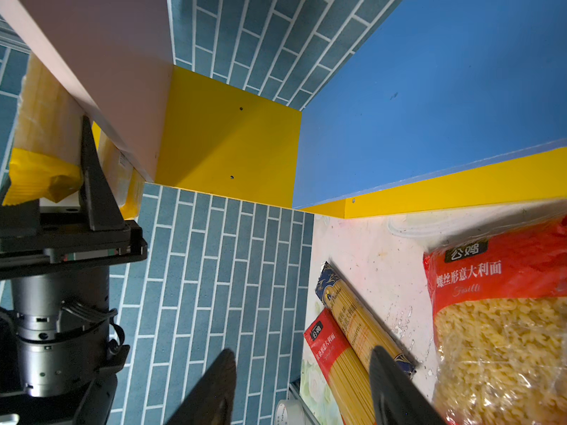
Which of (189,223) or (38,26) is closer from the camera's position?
(38,26)

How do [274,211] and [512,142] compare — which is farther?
[274,211]

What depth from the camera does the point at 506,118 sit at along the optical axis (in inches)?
6.36

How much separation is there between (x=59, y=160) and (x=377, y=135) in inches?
11.25

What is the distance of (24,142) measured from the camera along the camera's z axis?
0.483 ft

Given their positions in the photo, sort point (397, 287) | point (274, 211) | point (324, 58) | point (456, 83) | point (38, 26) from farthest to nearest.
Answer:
1. point (274, 211)
2. point (324, 58)
3. point (397, 287)
4. point (456, 83)
5. point (38, 26)

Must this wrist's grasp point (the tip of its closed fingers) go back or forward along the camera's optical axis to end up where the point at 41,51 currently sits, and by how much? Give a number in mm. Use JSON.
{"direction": "forward", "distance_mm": 33}

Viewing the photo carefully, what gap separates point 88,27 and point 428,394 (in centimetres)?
49.0

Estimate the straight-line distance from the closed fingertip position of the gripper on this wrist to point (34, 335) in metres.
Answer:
0.19

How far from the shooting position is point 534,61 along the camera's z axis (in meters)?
0.15

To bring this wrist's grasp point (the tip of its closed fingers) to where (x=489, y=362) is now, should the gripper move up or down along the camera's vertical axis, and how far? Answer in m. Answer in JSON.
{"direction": "down", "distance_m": 0.076}

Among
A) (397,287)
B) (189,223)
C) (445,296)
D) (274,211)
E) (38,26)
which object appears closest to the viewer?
(38,26)

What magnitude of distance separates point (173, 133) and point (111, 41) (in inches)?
10.09

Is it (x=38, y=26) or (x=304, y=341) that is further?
(x=304, y=341)

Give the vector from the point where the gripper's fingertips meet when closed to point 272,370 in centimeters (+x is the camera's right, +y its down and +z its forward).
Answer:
(-3.6, 37.9, 59.7)

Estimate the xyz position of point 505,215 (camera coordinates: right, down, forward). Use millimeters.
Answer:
(260, 3, 264)

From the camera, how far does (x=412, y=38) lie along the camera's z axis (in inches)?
10.09

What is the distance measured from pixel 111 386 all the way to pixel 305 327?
1.711 ft

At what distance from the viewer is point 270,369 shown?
68.9 cm

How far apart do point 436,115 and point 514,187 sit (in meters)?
0.14

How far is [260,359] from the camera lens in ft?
2.23

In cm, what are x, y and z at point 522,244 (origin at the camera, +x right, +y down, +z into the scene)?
(22.3, 2.8, 20.9)

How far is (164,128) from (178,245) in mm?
308

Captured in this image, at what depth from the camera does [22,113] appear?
148mm

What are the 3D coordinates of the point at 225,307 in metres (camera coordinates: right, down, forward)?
(-0.156, 0.247, 0.662)

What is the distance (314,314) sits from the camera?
637 millimetres

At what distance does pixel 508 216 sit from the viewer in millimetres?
261
